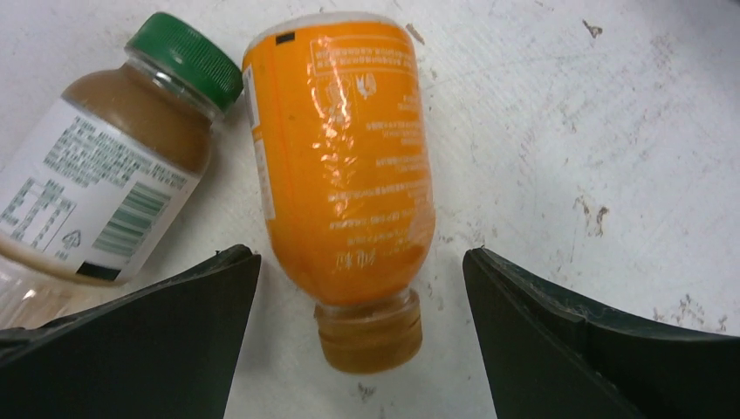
**Question:** In the camera image, the brown drink bottle at (113,175) is present on which side of the orange-labelled bottle at (345,167): left or right?
**Answer:** left

**Question:** Turn the picture a full 360 degrees. Is the brown drink bottle at (113,175) now to the left or right of the orange-labelled bottle at (345,167)?
**Answer:** left

